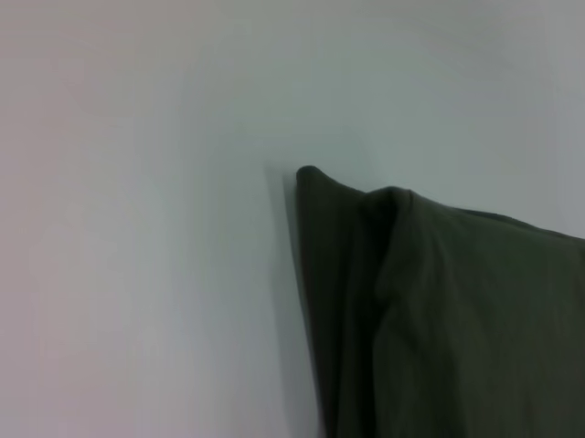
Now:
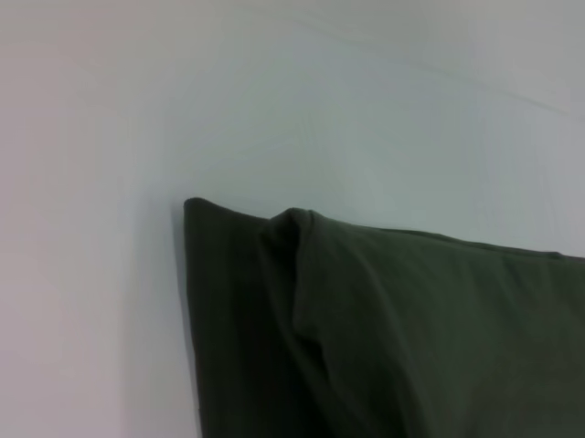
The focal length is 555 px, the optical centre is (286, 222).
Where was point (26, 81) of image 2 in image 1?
[133, 15]
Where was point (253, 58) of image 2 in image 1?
[332, 22]
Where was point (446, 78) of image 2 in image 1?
[509, 64]
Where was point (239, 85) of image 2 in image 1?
[319, 45]
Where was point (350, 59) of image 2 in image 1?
[421, 35]
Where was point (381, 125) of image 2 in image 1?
[447, 100]
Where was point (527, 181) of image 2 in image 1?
[582, 172]
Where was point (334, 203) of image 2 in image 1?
[402, 166]
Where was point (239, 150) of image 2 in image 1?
[317, 104]
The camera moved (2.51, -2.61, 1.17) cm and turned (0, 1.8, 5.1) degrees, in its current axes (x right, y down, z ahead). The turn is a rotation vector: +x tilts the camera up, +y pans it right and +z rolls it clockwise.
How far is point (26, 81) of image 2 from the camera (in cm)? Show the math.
In image 1: (133, 15)
Lens distortion: small
Corrected for the turn = (133, 15) rotated by (0, -1.8, -5.1) degrees = (96, 28)
Parallax in x = 96 - 26 = 70 px
Pixels from centre = 96 - 286 = -190 px
Depth = (focal length * move right - pixels from centre * move ahead) / parallax = (555 * 2.51 - (-190) * 1.17) / 70 = (1393.05 - (-222.3)) / 70 = 1615.35 / 70 = 23.1 cm
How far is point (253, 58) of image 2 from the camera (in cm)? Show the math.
In image 1: (332, 22)
Lens distortion: small
Corrected for the turn = (332, 22) rotated by (0, -1.8, -5.1) degrees = (297, 20)
Parallax in x = 297 - 253 = 44 px
Pixels from centre = 297 - 286 = 11 px
Depth = (focal length * move right - pixels from centre * move ahead) / parallax = (555 * 2.51 - 11 * 1.17) / 44 = (1393.05 - 12.87) / 44 = 1380.18 / 44 = 31.4 cm
